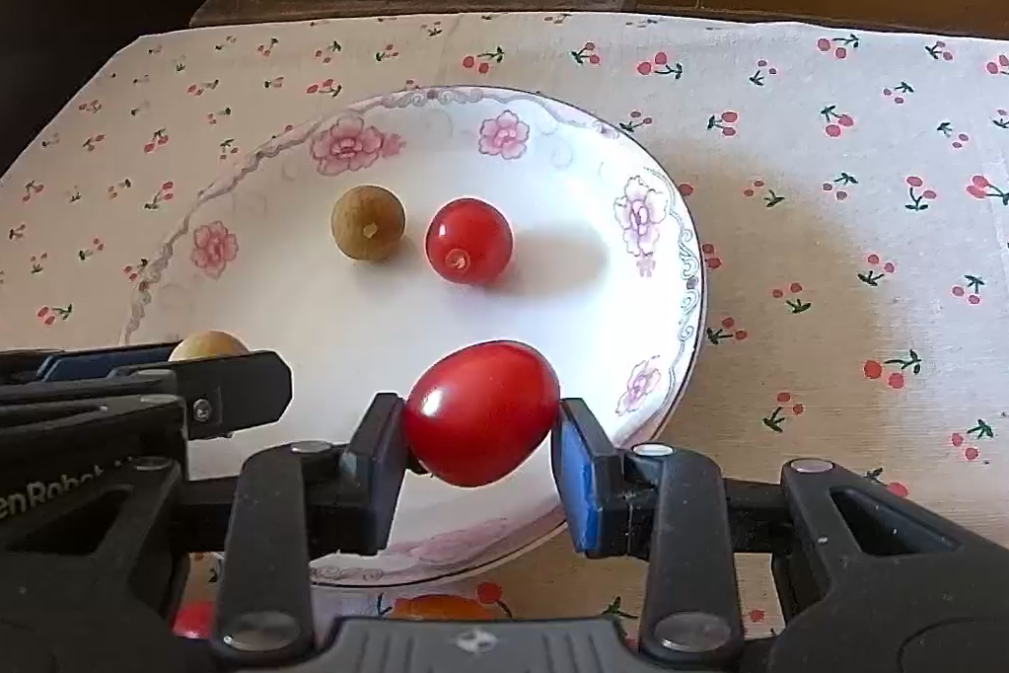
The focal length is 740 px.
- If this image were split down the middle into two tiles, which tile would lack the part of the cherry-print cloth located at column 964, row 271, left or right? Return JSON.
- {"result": "left"}
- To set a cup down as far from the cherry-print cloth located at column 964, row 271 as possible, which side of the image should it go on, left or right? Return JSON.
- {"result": "left"}
